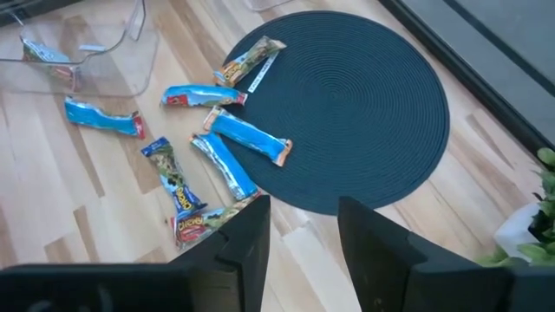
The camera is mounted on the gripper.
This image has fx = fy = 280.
Operator: Need depth of the point at x=460, y=139 from the camera.
Robot: About 44.7 cm
Operator: Need depth of the point at x=79, y=255 from the camera.
Robot: About 35.5 cm
Operator: Need depth of the point at x=63, y=43 from the camera.
Robot: About 47.9 cm
Operator: Need depth of the point at x=435, y=182 from the camera.
Robot: About 41.7 cm
